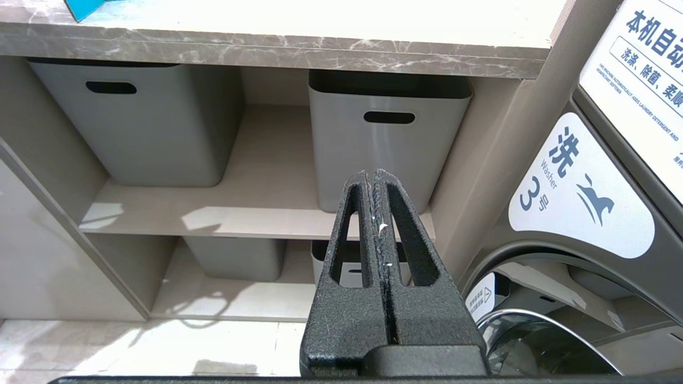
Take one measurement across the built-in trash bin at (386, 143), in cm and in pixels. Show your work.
Actual size ≈ 22.9 cm
Edges: (314, 140), (450, 146)
Apparent size = √((450 − 314)² + (146 − 140)²) = 136 px
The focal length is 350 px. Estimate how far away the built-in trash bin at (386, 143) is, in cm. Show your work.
Depth = focal length × actual size / apparent size = 350 × 22.9 / 136 = 58.9 cm
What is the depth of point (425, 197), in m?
0.693
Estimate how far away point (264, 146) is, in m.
0.881
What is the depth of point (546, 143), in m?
0.345
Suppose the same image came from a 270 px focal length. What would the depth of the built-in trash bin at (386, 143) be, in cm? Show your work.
Depth = focal length × actual size / apparent size = 270 × 22.9 / 136 = 45.5 cm
